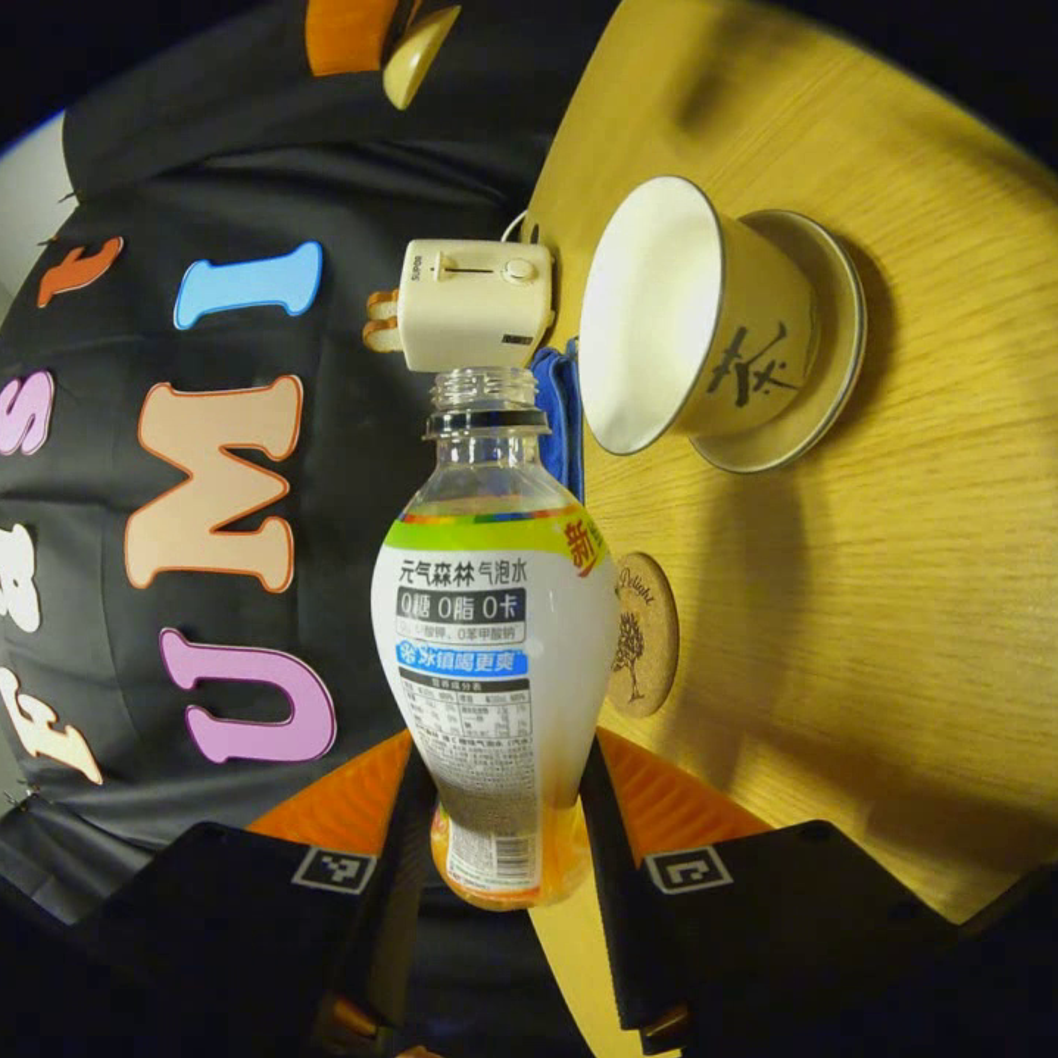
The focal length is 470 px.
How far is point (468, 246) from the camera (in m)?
0.389
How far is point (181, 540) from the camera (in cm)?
61.9
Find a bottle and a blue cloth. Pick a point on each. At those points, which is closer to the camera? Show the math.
Bottle: at (493, 571), depth ≈ 8.3 cm
Blue cloth: at (552, 365), depth ≈ 31.6 cm
Depths: 8.3 < 31.6
Answer: bottle
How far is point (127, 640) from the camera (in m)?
0.604
